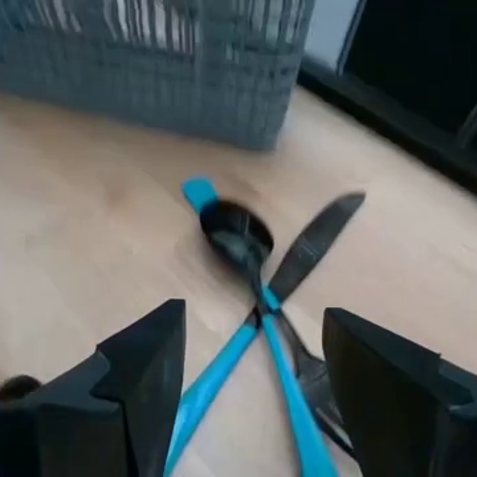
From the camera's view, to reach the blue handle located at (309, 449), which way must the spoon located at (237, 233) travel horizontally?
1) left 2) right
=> 2
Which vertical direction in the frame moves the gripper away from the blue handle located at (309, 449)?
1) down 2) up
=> 2
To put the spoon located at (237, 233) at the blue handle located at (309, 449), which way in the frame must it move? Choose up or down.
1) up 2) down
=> 2
